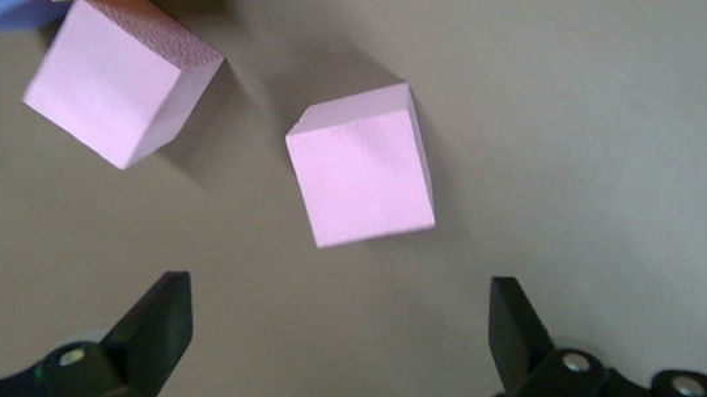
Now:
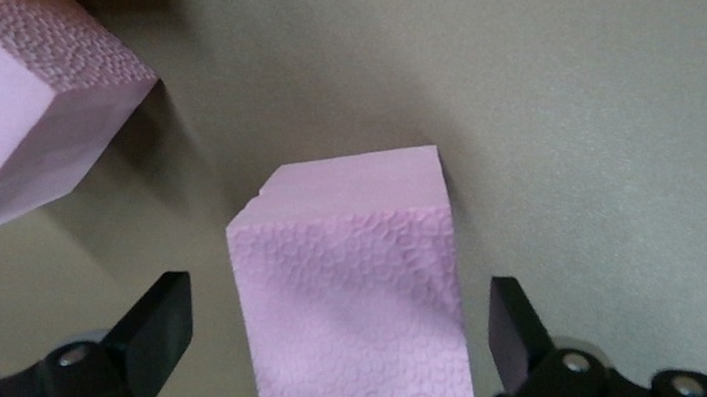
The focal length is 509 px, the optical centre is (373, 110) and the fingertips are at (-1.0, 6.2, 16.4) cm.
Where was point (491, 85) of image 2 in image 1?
[438, 40]
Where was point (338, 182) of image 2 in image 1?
[346, 108]
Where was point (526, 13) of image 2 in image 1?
out of view
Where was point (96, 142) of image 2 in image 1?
[190, 102]
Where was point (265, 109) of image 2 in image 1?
[295, 70]
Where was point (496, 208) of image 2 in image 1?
[450, 119]
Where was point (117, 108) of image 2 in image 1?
[203, 78]
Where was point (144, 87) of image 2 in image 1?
[217, 64]
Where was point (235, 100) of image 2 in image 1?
[275, 66]
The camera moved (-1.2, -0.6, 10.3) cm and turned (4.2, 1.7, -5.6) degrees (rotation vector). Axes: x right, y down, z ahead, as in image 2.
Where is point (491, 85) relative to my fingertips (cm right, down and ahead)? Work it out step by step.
In image 1: (438, 40)
Lens distortion: small
With the camera's turn undone = (438, 40) rotated by (-4.2, -1.7, 5.6) degrees = (427, 84)
Shift in x = 427 - 491 = -64 px
Pixels from centre = 427 - 373 = 54 px
Depth = (focal length · move right - pixels from centre · move ahead) / shift = (509 · (-1.2) - 54 · 10.3) / (-64) = (-610.8 - 556.2) / (-64) = -1167 / (-64) = 18.2 cm
Right of the camera = (x - centre x) · depth / focal length = (491 - 373) · 18.2 / 509 = 4.2 cm
Down from the camera = (y - centre y) · depth / focal length = (85 - 110) · 18.2 / 509 = -0.9 cm
From the fingertips = (right, down, depth) - fingertips = (4.2, -0.9, 18.2) - (-1.0, 6.2, 16.4) = (5.2, -7.1, 1.8) cm
If I closed now, would that point be between the fingertips? no
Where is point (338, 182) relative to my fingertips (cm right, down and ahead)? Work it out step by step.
In image 1: (346, 108)
Lens distortion: small
With the camera's turn undone = (346, 108) rotated by (-4.2, -1.7, 5.6) degrees = (329, 142)
Shift in y = 142 - 182 = -40 px
Pixels from centre = 142 - 110 = 32 px
Depth = (focal length · move down - pixels from centre · move ahead) / shift = (509 · (-0.6) - 32 · 10.3) / (-40) = (-305.4 - 329.6) / (-40) = -635 / (-40) = 15.9 cm
Right of the camera = (x - centre x) · depth / focal length = (338 - 373) · 15.9 / 509 = -1.1 cm
Down from the camera = (y - centre y) · depth / focal length = (182 - 110) · 15.9 / 509 = 2.2 cm
From the fingertips = (right, down, depth) - fingertips = (-1.1, 2.2, 15.9) - (-1.0, 6.2, 16.4) = (-0.1, -4.0, -0.5) cm
If I closed now, would that point be between the fingertips? no
